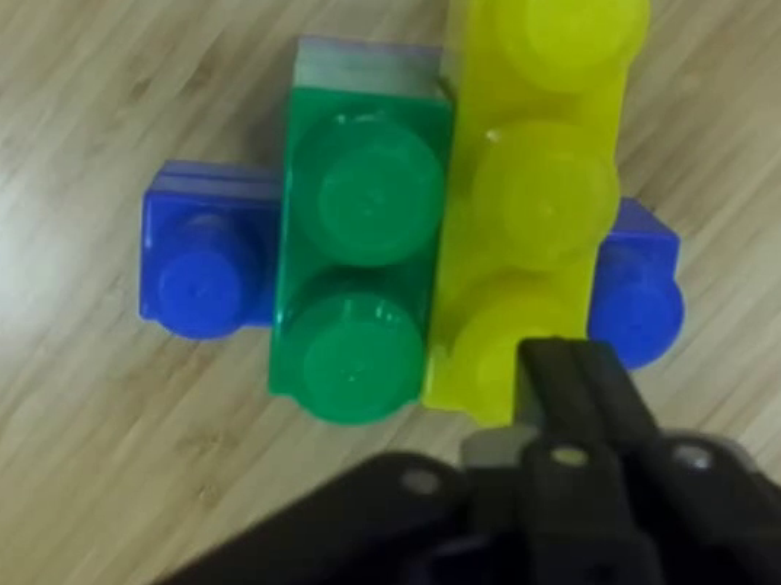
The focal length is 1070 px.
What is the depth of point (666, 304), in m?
0.235
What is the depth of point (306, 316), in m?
0.196
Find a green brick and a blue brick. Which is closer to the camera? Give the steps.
Green brick: pixel (368, 106), depth ≈ 19.1 cm
Blue brick: pixel (214, 201), depth ≈ 23.0 cm
Comparison: 19.1 < 23.0
Closer to the camera: green brick
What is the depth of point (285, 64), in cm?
30.7
